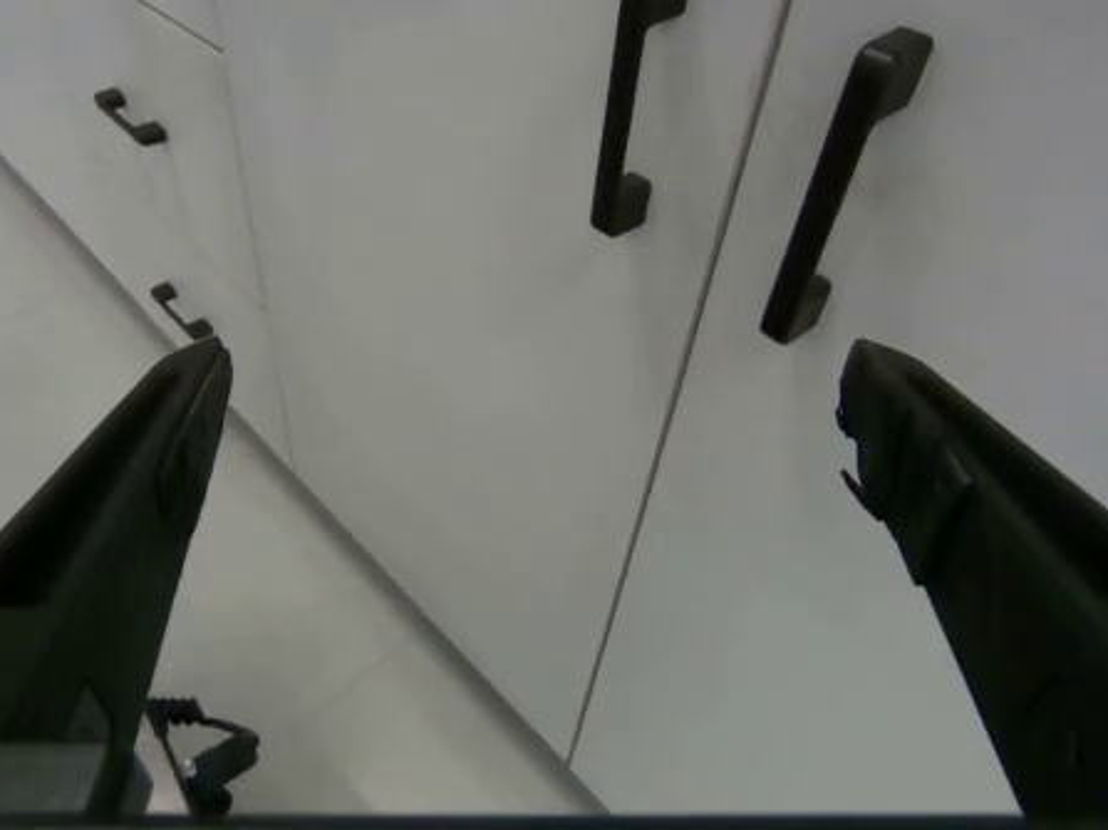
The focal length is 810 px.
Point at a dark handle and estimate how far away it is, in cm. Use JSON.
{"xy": [162, 293], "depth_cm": 86.1}
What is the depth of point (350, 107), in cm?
45.9
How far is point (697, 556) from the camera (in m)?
0.39
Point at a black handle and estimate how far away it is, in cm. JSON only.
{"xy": [891, 63], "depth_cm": 20.2}
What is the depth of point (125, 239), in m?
0.91
